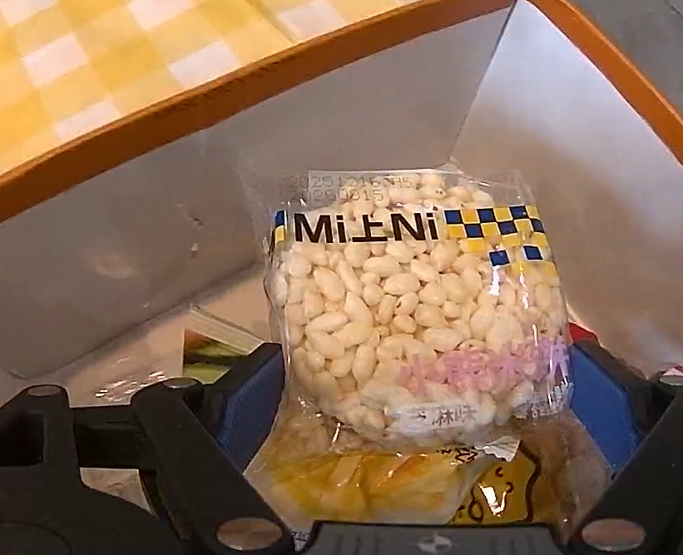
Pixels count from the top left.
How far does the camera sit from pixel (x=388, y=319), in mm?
In this image, the depth of pixel (x=388, y=319) is roughly 146 mm.
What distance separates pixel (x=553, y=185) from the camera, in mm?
Seen from the camera, pixel (x=553, y=185) lies at a depth of 243 mm.
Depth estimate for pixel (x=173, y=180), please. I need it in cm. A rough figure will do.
The depth of pixel (x=173, y=180) is 18 cm.
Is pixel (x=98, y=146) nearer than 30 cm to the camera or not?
Yes.
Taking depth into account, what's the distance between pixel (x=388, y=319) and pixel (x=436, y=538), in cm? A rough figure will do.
The direct distance between pixel (x=388, y=319) and pixel (x=436, y=538) works out to 9 cm.
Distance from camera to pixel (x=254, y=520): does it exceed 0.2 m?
No.
